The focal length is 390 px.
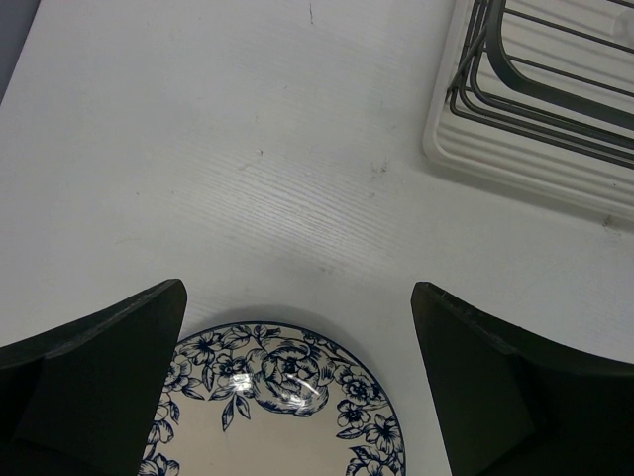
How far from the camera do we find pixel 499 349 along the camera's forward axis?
8.6 cm

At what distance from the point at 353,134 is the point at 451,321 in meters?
0.21

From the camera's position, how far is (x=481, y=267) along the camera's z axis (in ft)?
0.99

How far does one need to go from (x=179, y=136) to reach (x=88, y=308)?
0.15 metres

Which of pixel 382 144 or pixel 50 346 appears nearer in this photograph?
pixel 50 346

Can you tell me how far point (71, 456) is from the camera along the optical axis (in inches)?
3.06

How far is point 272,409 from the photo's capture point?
28.6cm

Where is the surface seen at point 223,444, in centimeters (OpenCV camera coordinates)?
(-6.7, 14.9, 28.5)

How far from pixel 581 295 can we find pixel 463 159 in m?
0.16

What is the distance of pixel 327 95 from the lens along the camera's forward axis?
0.30m

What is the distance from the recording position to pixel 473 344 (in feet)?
0.33

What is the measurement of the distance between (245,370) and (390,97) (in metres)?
0.23

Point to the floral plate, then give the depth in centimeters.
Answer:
[287,397], 28.7 centimeters

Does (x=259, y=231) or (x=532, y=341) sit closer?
(x=532, y=341)

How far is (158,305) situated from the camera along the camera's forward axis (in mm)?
119

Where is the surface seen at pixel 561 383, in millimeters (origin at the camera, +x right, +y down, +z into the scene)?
(43, 24, 66)

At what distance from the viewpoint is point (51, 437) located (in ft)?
0.23
